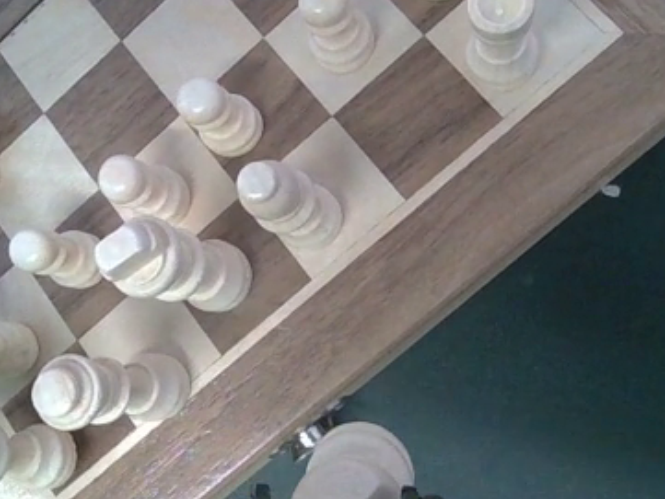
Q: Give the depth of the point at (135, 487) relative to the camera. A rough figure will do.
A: 185 mm.
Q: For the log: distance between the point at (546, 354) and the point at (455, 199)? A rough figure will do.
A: 49 mm.
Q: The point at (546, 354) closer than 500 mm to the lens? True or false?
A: True.
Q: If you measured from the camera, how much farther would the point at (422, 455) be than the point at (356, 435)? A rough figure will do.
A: 84 mm.
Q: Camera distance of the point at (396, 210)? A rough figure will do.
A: 180 mm.
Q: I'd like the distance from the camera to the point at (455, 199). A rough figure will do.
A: 177 mm.
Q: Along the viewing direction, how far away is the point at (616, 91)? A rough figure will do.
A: 172 mm.
